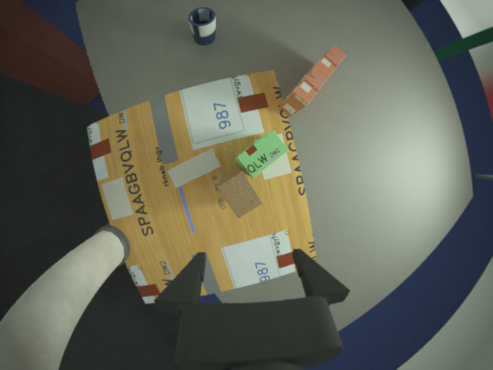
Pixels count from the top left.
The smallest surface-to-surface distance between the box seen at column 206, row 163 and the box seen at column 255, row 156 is 2.8 centimetres.
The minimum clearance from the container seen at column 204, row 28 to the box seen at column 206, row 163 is 21.9 centimetres.
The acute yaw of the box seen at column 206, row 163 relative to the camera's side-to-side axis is 25°.
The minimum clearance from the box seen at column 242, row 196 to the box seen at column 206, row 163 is 1.9 centimetres.
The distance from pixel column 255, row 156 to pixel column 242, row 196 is 6.7 centimetres.
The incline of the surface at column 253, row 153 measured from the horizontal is 0°.
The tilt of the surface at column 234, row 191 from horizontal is 0°.
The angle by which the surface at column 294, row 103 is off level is 90°.
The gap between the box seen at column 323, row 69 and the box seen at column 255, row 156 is 6.7 centimetres.
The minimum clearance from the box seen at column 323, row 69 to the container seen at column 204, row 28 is 19.0 centimetres.
